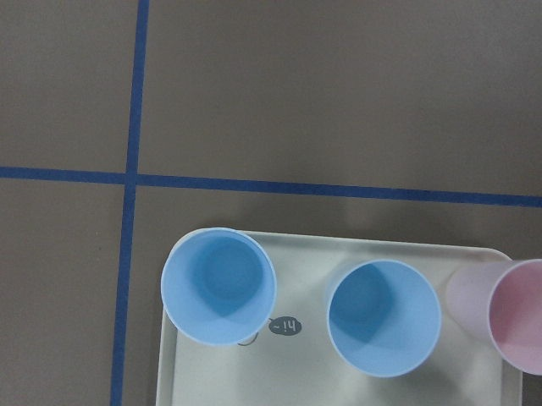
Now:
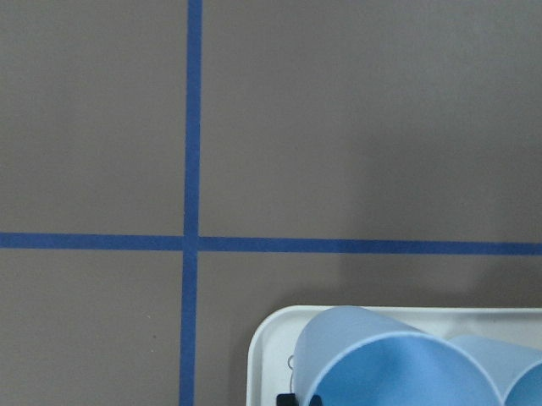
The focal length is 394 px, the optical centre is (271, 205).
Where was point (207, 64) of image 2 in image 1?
[149, 42]
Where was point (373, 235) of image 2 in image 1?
[280, 178]
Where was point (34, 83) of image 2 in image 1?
[23, 59]
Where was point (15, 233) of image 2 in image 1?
[4, 167]
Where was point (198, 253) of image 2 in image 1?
[137, 187]
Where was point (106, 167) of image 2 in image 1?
[70, 120]
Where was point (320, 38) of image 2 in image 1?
[241, 20]
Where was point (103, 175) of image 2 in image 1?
[68, 126]
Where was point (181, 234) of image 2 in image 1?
[123, 172]
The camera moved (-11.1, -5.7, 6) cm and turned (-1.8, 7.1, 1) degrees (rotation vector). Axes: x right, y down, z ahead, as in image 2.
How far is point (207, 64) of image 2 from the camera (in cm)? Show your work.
Match in image 1: (149, 42)
Lens distortion: small
Corrected for the turn = (149, 42) rotated by (1.8, -7.1, -1) degrees = (88, 22)
Shift in x = 88 - 207 = -119 px
Pixels from centre = 88 - 271 = -183 px
Depth = (focal length * move right - pixels from centre * move ahead) / shift = (394 * (-11.1) - (-183) * 6) / (-119) = (-4373.4 - (-1098)) / (-119) = -3275.4 / (-119) = 27.5 cm
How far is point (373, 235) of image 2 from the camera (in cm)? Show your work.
Match in image 1: (280, 178)
Lens distortion: small
Corrected for the turn = (280, 178) rotated by (1.8, -7.1, -1) degrees = (230, 166)
Shift in x = 230 - 373 = -143 px
Pixels from centre = 230 - 271 = -41 px
Depth = (focal length * move right - pixels from centre * move ahead) / shift = (394 * (-11.1) - (-41) * 6) / (-143) = (-4373.4 - (-246)) / (-143) = -4127.4 / (-143) = 28.9 cm
